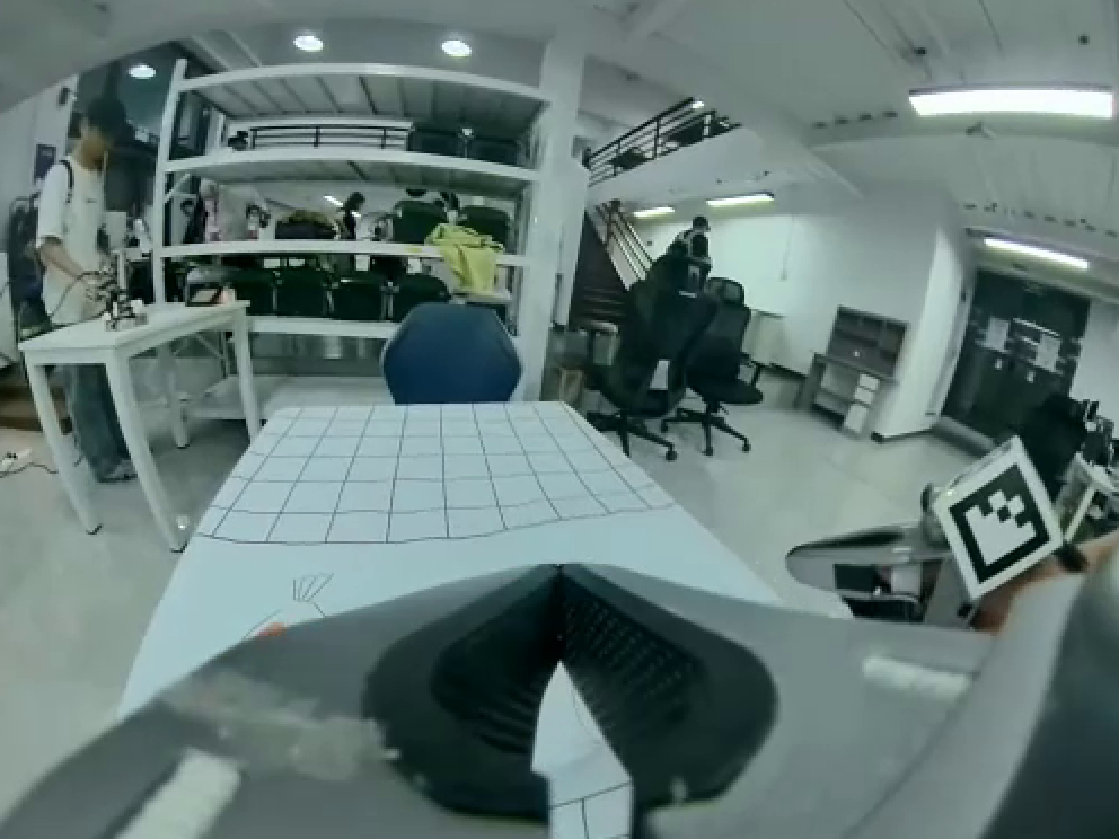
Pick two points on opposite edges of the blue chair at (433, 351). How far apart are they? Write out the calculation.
Actual size ≈ 41.5 cm
Edge pixels: (381, 353), (514, 349)
Size in pixels = √((514 − 381)² + (353 − 349)²) = 133 px
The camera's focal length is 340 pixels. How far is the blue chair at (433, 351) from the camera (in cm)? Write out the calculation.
Distance = focal length × actual size ÷ size in pixels = 340 × 41.5 ÷ 133 = 106.1 cm
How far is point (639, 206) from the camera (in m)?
5.749
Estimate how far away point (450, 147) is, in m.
1.402
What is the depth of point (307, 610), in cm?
23.9
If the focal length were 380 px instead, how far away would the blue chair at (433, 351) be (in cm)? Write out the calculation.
Distance = focal length × actual size ÷ size in pixels = 380 × 41.5 ÷ 133 = 118.6 cm
